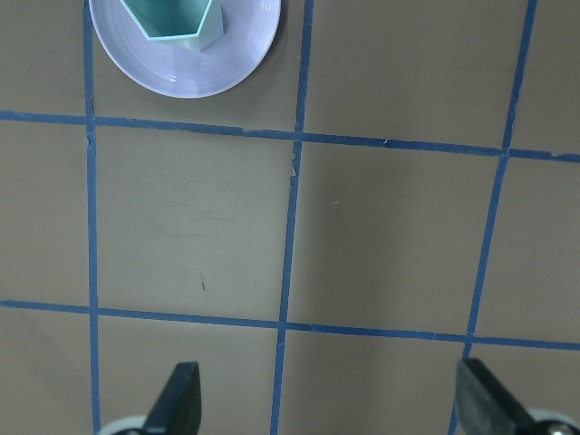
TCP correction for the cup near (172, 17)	146 mm left, then 242 mm up
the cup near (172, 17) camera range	459 mm
